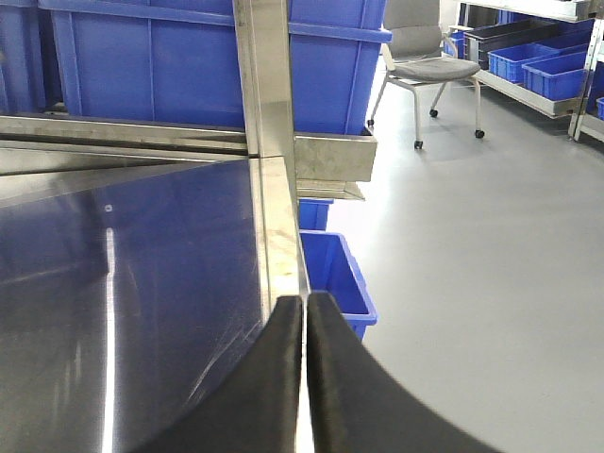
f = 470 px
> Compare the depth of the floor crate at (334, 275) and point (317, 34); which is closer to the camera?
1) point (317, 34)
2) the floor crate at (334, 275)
1) point (317, 34)
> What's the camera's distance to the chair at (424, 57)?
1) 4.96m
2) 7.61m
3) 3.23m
3) 3.23m
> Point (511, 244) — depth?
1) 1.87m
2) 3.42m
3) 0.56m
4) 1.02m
1) 1.87m
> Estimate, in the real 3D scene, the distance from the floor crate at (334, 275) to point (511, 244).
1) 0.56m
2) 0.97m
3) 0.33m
2) 0.97m
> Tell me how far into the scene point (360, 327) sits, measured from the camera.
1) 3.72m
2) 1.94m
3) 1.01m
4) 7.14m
3) 1.01m
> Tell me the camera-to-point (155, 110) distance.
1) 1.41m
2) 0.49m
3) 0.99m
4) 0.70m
4) 0.70m
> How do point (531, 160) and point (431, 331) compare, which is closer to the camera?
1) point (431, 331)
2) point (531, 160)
1) point (431, 331)
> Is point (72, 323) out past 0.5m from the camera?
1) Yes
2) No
2) No
